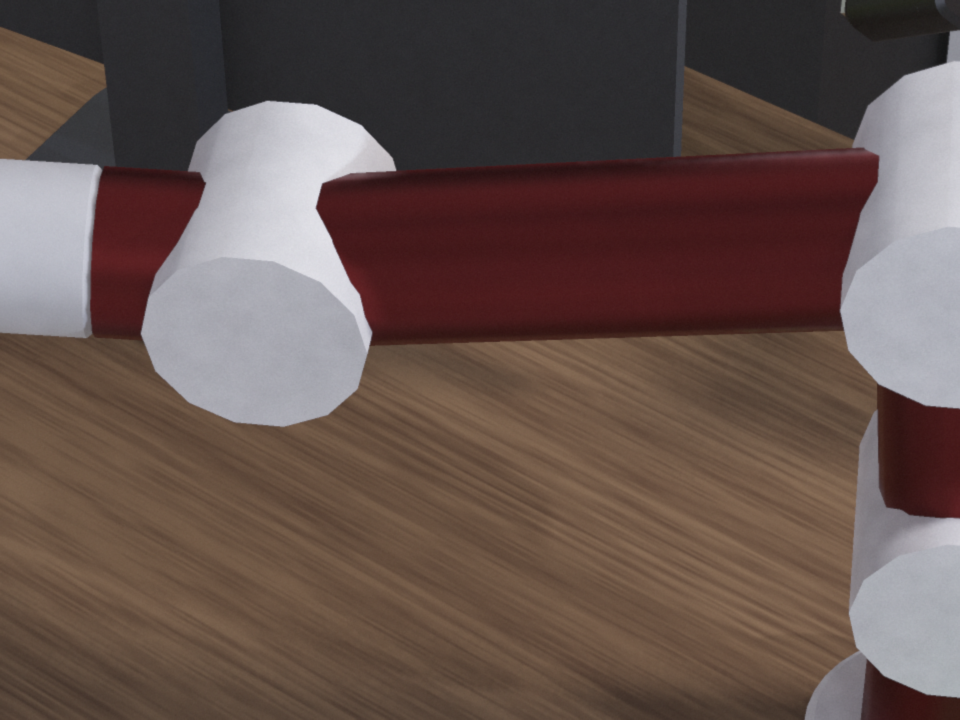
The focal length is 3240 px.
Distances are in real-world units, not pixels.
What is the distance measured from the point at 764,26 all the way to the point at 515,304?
1745 millimetres

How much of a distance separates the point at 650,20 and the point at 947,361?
31.0 centimetres

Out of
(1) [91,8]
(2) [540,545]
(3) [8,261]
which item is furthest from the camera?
(1) [91,8]

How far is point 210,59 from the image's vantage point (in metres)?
1.584

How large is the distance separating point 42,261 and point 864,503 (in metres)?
0.342

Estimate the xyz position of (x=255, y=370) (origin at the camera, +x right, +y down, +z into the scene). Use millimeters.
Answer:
(-88, 4, 1266)

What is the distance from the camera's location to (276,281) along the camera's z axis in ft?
4.044

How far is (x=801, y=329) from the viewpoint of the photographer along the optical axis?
1.220 metres

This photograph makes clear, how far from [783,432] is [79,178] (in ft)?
1.473

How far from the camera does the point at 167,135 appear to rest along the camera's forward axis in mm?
1614

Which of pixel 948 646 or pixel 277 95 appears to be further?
pixel 277 95

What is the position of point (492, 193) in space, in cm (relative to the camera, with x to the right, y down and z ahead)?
(0.5, -6.3, 123.6)

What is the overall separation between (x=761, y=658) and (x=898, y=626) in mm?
197

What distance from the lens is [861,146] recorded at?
1221 mm

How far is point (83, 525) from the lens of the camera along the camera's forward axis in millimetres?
1540

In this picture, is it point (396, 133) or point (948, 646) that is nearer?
point (948, 646)

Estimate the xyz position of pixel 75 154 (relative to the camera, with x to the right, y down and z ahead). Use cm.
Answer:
(-21.6, -11.0, 173.0)

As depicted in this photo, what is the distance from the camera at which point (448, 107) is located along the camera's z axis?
5.042 ft

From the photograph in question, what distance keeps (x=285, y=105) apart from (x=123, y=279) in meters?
0.100

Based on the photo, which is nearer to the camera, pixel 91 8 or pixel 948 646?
pixel 948 646

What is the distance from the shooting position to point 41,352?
1630 mm

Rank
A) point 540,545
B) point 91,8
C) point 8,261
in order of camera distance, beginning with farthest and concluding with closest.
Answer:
point 91,8, point 540,545, point 8,261

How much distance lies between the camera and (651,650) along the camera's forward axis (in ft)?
4.846
